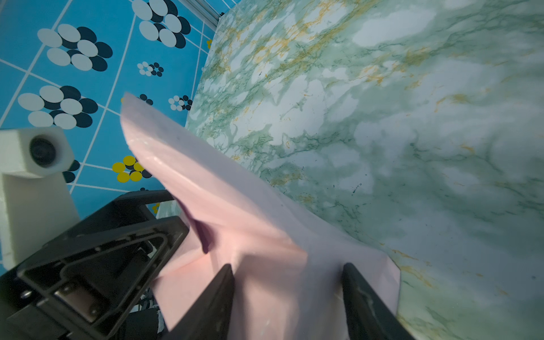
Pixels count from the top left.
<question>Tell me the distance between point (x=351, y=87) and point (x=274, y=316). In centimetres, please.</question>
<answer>roughly 22.3 centimeters</answer>
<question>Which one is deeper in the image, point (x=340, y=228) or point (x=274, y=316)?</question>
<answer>point (x=340, y=228)</answer>
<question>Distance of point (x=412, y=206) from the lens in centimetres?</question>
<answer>roughly 16.1 centimeters</answer>
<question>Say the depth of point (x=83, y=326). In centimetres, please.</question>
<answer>roughly 11.9 centimeters</answer>
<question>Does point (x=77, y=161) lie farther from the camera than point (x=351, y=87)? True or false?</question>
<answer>true</answer>
